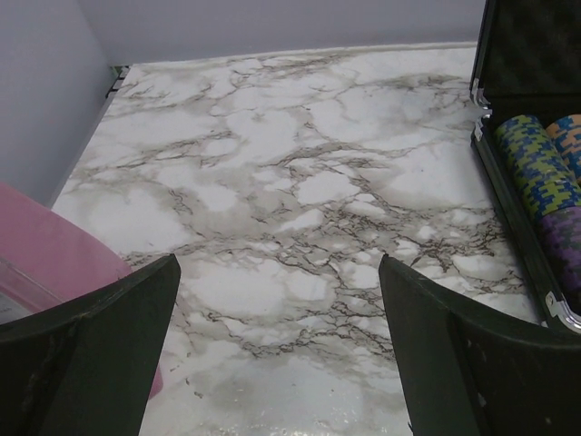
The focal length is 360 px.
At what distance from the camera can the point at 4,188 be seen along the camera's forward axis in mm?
168

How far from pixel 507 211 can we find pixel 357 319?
148 mm

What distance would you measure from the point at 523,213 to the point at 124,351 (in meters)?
0.27

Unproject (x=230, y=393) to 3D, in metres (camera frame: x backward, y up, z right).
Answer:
(-0.231, -0.112, -0.041)

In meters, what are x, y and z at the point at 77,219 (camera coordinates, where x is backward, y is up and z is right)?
(-0.332, 0.003, -0.203)

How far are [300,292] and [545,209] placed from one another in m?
0.19

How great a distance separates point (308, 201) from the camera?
0.33 meters

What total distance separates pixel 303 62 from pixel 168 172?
0.808 feet

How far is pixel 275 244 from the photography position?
300mm

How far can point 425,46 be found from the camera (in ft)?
1.58

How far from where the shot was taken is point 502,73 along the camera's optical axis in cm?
32.4

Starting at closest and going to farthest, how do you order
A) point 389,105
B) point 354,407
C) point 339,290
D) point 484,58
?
point 354,407
point 339,290
point 484,58
point 389,105

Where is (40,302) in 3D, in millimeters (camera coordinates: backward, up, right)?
(-167, -38, -120)

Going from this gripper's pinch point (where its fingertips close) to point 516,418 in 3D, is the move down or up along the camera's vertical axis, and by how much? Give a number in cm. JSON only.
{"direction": "down", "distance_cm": 1.6}

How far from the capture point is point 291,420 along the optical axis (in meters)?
0.22

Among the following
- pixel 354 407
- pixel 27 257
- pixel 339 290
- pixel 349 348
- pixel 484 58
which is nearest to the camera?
pixel 27 257

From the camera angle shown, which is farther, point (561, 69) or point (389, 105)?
point (389, 105)

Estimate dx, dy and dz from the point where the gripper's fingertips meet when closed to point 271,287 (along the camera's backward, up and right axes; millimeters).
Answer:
(-127, -32, -10)

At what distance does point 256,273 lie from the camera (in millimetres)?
285

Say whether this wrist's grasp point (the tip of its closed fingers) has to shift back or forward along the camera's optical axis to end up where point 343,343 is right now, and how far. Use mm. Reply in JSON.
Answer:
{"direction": "forward", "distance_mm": 97}

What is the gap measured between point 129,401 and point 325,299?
0.584ft

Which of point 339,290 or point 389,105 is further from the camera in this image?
point 389,105

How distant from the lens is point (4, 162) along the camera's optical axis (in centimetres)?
34.8

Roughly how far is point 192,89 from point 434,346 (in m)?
0.45

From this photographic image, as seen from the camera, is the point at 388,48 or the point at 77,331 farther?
the point at 388,48

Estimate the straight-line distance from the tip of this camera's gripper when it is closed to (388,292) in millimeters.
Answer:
46

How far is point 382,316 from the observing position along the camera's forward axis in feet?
0.84
